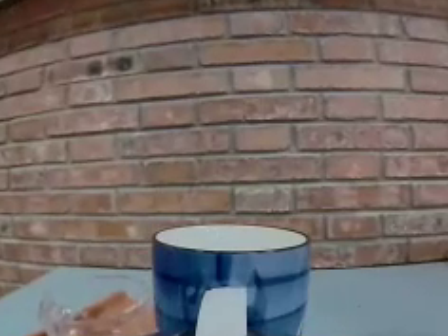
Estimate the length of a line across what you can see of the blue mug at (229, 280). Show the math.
Real size: about 6.9 cm
Edge pixels: (152, 280), (308, 280)
Size in the image = 308 - 152 = 156 px
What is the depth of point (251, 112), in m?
0.535
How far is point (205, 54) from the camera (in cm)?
53.4
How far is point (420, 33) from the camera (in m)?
0.479
